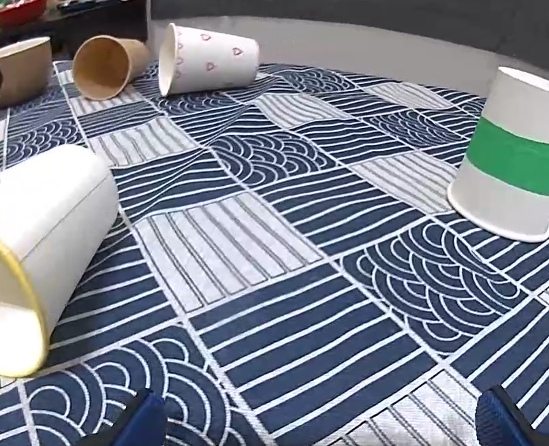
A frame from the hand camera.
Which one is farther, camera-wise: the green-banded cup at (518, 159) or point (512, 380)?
The green-banded cup at (518, 159).
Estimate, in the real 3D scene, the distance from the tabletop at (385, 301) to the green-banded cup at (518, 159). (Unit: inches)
4.6in.
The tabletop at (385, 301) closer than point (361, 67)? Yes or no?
Yes.
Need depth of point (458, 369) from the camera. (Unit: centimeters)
14.7cm.
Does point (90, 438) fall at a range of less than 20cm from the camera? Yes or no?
Yes.
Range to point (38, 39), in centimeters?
45.6cm.
